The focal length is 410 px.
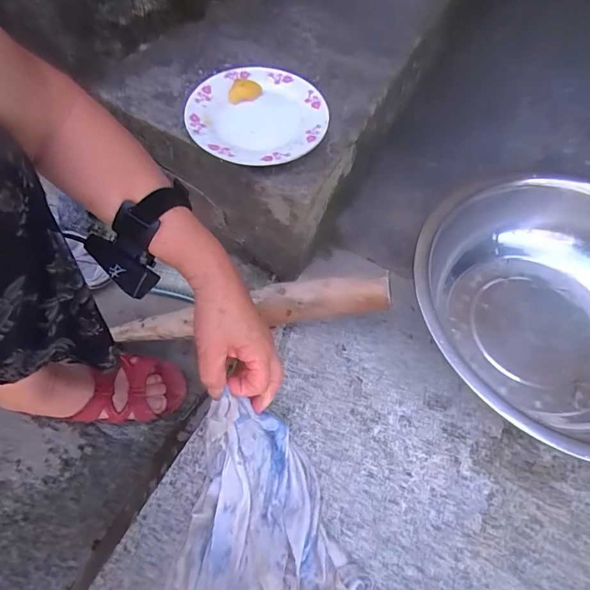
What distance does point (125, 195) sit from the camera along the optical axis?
339mm

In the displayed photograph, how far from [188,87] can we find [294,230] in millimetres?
246

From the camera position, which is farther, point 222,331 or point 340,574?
point 340,574

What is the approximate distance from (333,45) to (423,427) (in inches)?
21.98

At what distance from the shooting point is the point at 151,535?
1.493 feet

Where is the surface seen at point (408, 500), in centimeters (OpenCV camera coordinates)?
(13.2, 23.9, 47.2)

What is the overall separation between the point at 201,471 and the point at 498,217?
51.7 centimetres

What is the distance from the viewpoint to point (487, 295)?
0.60 metres

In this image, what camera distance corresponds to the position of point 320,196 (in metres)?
0.51

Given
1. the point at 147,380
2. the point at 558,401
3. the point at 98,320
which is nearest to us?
the point at 98,320

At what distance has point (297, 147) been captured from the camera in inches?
19.24

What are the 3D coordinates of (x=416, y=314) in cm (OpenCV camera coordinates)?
(17.4, 2.8, 58.1)

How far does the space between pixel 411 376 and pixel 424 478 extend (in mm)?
124

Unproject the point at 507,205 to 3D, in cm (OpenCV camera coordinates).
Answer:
(29.4, -12.4, 56.4)

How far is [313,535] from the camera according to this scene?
431 mm

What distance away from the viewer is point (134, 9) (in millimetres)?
543

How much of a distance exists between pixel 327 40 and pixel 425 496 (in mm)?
638

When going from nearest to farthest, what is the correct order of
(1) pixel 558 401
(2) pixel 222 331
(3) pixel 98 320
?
(2) pixel 222 331 < (3) pixel 98 320 < (1) pixel 558 401

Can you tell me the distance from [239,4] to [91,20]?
249mm

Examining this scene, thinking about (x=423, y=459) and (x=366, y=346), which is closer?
(x=423, y=459)

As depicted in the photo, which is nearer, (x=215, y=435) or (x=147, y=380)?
(x=215, y=435)

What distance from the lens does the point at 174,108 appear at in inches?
20.83

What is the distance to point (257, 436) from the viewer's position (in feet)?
1.51
